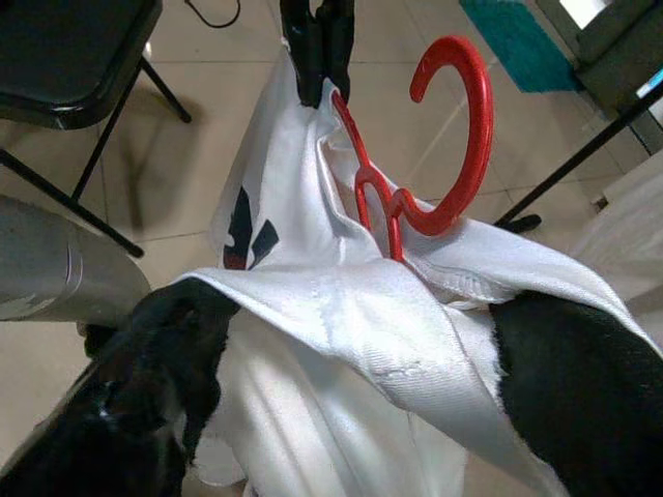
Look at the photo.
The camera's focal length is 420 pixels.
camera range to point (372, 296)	8.0 cm
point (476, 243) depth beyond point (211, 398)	2.1 cm
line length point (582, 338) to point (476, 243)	3.4 cm
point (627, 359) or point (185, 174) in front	point (627, 359)
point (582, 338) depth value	6.4 cm
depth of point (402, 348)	7.5 cm
